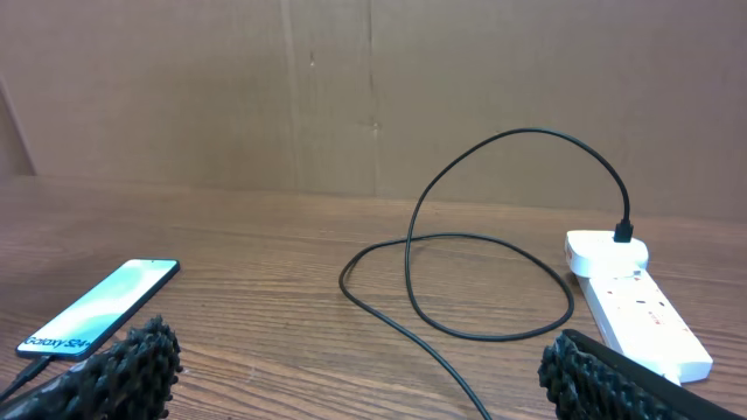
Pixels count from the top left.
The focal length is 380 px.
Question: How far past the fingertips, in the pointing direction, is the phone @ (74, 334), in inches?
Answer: About 8.2 in, forward only.

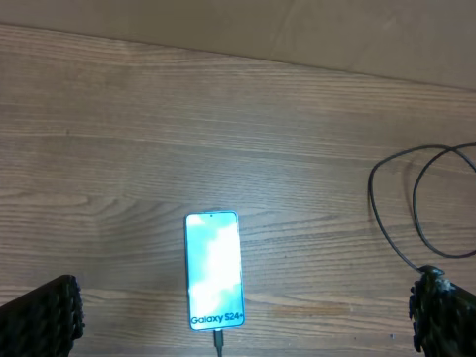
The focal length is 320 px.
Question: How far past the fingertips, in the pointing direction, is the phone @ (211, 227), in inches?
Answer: About 12.4 in, forward only.

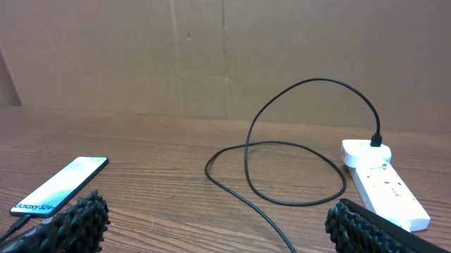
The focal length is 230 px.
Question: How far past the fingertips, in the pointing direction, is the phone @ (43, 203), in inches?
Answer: About 8.1 in, forward only.

